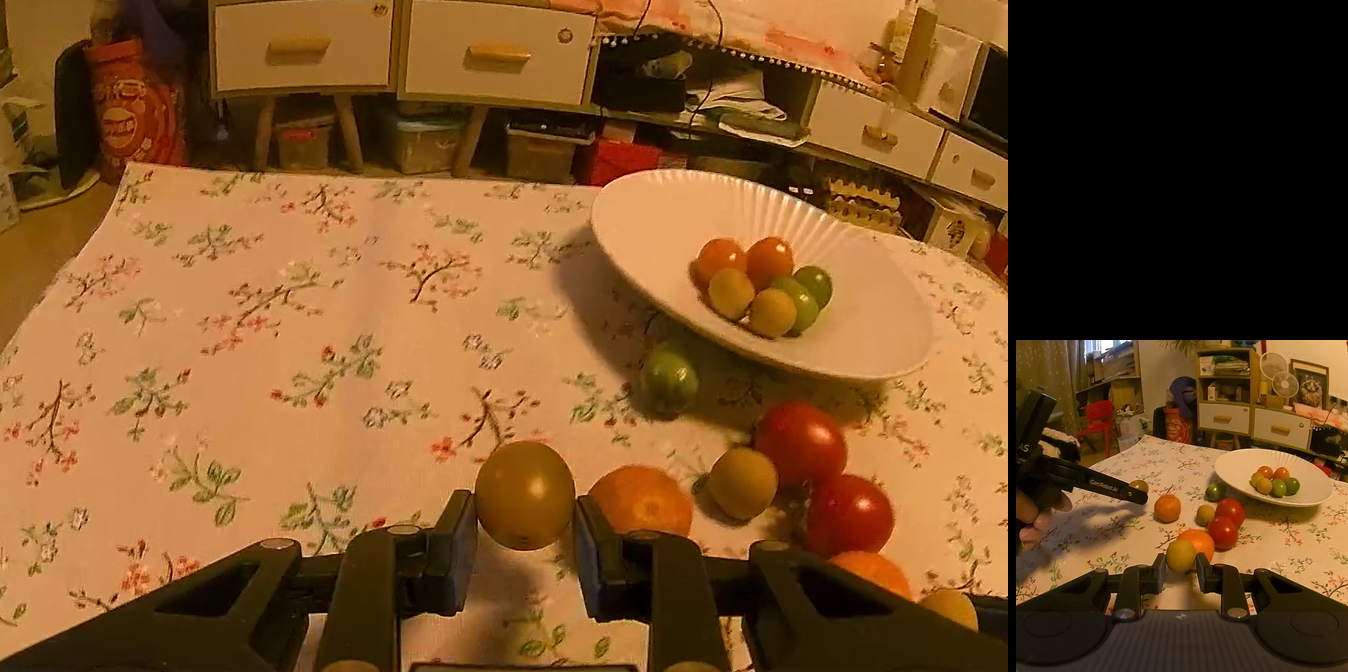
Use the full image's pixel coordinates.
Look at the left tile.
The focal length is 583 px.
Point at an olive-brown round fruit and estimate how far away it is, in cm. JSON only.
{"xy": [526, 494], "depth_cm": 14.0}
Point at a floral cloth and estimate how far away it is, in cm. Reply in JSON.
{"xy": [229, 325], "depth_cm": 25.1}
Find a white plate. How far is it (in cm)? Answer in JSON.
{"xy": [876, 340], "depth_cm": 28.0}
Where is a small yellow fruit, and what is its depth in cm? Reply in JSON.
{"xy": [743, 481], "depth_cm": 20.4}
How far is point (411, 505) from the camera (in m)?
0.197
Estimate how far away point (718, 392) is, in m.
0.266
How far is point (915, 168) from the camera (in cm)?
123.9
